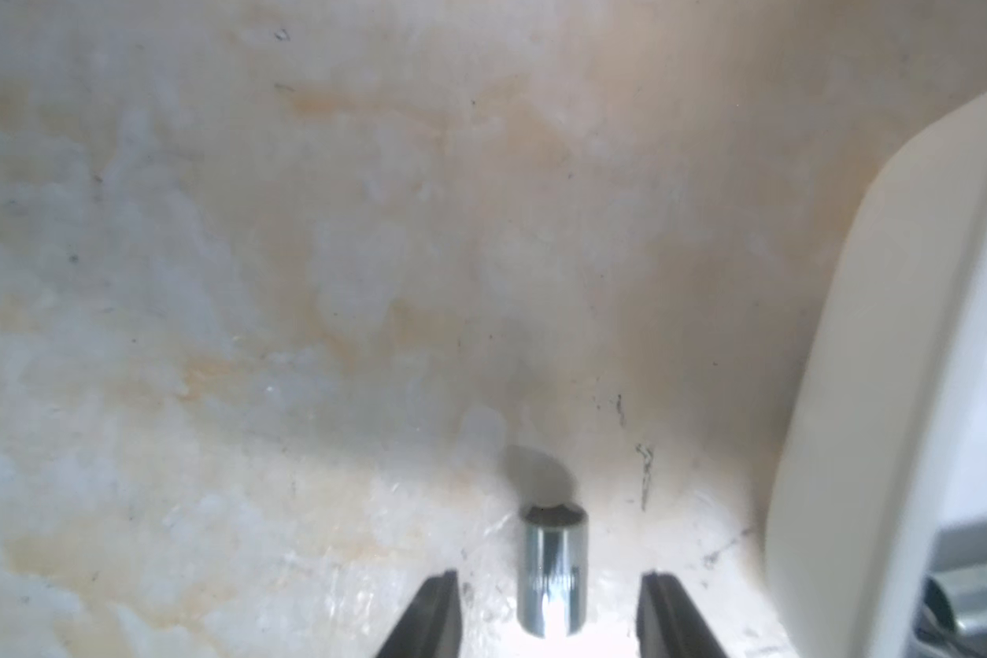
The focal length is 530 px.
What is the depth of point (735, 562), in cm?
14.1
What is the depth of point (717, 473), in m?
0.140
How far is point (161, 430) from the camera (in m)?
0.138
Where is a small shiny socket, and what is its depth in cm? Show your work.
Position in the image: (553, 580)
Opposite edges: (520, 569), (587, 572)
Apparent size = √((587 − 520)² + (572 − 569)²) = 67 px
Real size ≈ 1.6 cm
Distance from the camera = focal length × real size ÷ apparent size = 530 × 1.6 ÷ 67 = 12.7 cm
